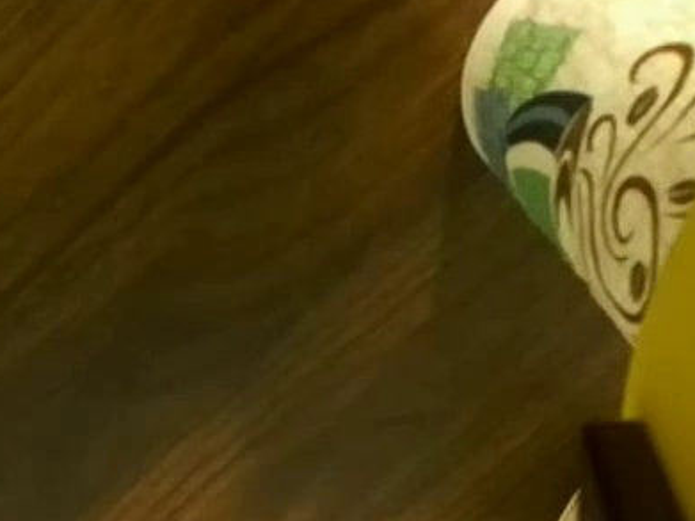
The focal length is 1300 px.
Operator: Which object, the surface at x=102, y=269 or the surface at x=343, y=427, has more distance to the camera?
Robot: surface at x=343, y=427
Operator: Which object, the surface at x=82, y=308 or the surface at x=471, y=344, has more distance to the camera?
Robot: surface at x=471, y=344
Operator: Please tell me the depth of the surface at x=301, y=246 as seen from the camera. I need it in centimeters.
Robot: 31.8
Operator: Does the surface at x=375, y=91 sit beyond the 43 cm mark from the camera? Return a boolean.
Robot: False
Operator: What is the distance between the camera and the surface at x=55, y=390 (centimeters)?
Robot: 31.0
